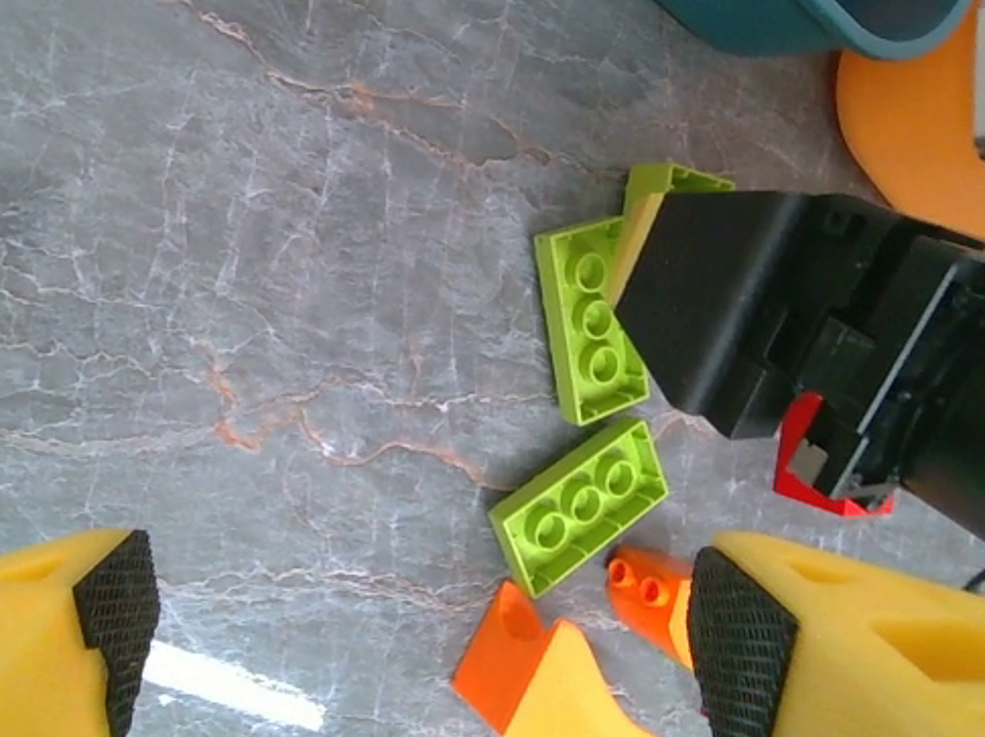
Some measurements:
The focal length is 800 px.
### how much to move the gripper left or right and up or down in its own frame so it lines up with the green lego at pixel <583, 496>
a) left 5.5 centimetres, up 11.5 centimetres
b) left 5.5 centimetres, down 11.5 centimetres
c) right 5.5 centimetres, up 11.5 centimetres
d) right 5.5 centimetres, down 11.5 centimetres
d)

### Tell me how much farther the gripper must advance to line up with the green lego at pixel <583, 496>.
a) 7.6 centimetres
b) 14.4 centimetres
b)

